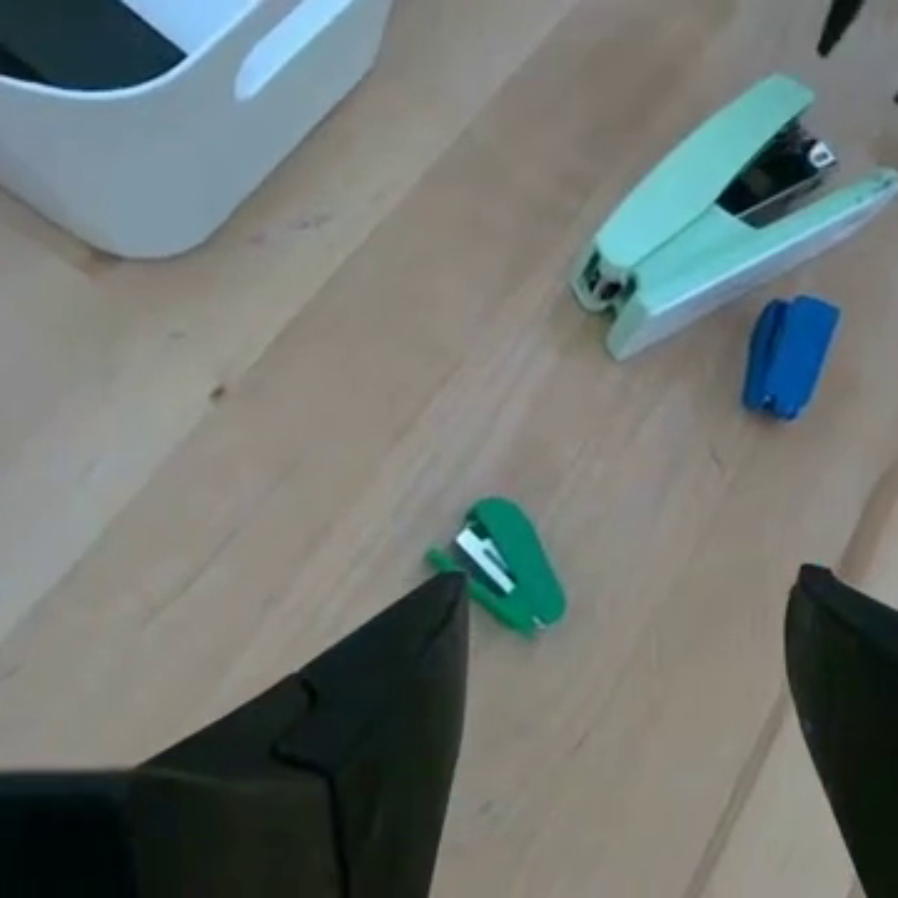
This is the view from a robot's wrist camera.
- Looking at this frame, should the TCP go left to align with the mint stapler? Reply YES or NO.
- NO
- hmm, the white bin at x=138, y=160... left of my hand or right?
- The white bin at x=138, y=160 is positioned to the gripper's left.
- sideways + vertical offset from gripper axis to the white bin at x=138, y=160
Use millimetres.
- In the gripper's frame, pointing the fingers straight at the white bin at x=138, y=160 calls for a shift of 103 millimeters left and 57 millimeters up.
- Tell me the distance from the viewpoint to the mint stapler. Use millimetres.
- Along the camera's viewing axis, the mint stapler is 260 millimeters out.
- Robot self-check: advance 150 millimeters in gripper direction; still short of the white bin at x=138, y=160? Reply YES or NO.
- NO
